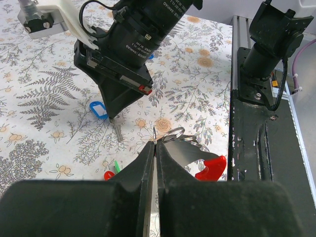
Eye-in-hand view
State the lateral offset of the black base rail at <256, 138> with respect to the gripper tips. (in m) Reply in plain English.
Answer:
To be in line with the black base rail at <256, 138>, the fingertips should slide 0.174 m right.
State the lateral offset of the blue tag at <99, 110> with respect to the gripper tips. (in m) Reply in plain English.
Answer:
To be in line with the blue tag at <99, 110>, the fingertips should slide 0.100 m left.
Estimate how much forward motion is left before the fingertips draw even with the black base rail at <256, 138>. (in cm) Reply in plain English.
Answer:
For the fingertips to be even with the black base rail at <256, 138>, the arm must advance 10.8 cm.
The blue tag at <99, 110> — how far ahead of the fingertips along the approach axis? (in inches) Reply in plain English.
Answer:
In the gripper's forward direction, the gap from the tips to the blue tag at <99, 110> measures 5.8 in.
